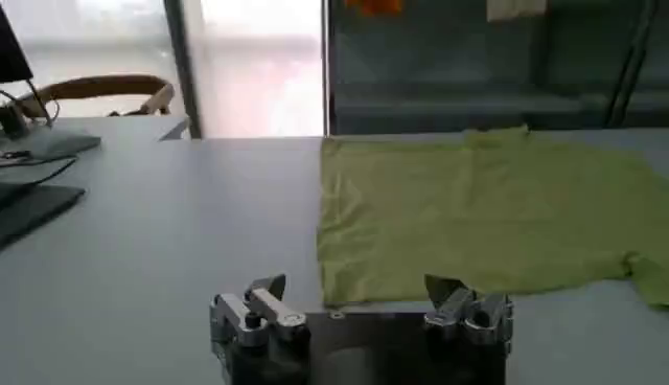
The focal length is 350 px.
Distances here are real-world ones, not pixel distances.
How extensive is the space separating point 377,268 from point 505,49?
4.982 ft

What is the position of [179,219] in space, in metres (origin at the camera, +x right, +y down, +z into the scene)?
(-0.186, 0.027, 0.409)

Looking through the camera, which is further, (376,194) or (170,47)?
(170,47)

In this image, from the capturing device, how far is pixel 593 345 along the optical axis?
24.8 centimetres

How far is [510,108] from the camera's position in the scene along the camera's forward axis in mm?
1208

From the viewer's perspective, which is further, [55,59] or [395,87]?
[55,59]

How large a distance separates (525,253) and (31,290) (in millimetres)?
459

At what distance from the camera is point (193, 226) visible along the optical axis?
0.40 m

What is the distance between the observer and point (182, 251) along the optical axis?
352 mm

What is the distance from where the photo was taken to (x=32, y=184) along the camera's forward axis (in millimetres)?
460

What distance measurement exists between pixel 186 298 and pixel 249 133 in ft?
5.30

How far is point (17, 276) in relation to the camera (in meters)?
0.32

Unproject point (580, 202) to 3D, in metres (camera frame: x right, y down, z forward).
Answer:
(0.311, 0.007, 0.434)

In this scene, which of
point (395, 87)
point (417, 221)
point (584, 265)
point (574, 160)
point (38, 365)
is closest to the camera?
point (38, 365)

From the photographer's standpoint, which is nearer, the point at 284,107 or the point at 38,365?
the point at 38,365

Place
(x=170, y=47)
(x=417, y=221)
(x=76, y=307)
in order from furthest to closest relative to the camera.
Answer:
1. (x=170, y=47)
2. (x=417, y=221)
3. (x=76, y=307)

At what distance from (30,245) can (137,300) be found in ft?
0.58

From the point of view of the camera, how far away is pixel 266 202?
1.459 ft

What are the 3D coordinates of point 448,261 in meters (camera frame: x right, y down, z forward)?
(0.109, 0.062, 0.331)

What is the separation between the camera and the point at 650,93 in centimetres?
125.4

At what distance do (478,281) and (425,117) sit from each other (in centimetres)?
134.4

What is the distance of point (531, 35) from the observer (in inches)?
57.39

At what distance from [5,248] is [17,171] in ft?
0.83
